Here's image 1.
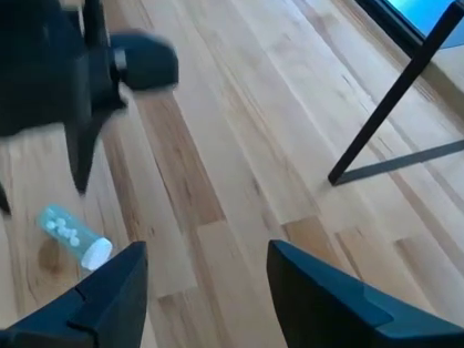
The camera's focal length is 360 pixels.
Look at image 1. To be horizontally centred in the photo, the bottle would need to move right.
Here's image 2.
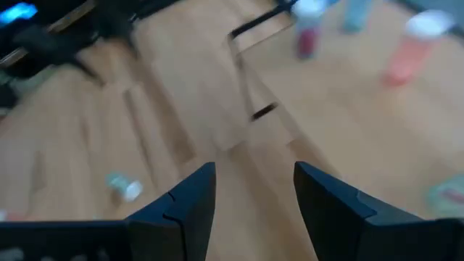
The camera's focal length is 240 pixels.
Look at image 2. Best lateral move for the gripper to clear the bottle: left.
